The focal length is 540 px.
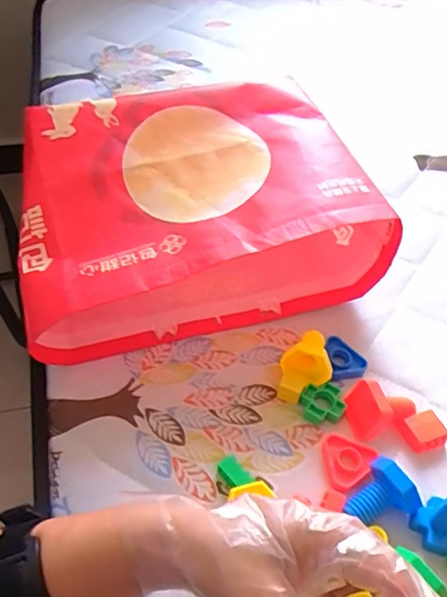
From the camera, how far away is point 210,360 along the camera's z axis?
0.52m

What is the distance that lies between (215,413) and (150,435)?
0.200 feet

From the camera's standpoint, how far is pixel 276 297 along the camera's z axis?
0.57 m

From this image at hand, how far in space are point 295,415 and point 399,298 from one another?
18.8cm

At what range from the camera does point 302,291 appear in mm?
576

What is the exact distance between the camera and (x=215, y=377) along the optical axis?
0.51 m

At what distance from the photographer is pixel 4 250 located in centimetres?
122.1

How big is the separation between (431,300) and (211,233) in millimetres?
263

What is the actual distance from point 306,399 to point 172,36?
708 millimetres

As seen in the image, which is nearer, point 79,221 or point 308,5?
point 79,221

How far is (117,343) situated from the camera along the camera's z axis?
52.6 cm

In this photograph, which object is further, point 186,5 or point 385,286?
point 186,5

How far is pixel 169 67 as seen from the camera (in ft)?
2.79

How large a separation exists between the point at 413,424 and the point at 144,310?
275 millimetres

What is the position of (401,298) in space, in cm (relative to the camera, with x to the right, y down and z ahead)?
(18.9, 0.0, 58.1)

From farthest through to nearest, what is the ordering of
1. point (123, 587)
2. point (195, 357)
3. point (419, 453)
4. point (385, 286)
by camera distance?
point (385, 286) > point (195, 357) > point (419, 453) > point (123, 587)

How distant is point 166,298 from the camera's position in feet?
1.83

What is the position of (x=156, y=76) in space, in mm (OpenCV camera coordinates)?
(-104, -343, 840)

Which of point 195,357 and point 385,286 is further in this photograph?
point 385,286

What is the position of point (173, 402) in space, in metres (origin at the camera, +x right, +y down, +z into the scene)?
(-0.045, 0.093, 0.482)

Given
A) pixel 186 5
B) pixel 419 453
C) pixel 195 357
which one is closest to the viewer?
pixel 419 453

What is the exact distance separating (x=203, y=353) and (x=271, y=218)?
0.14m

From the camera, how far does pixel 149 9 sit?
95.6 centimetres
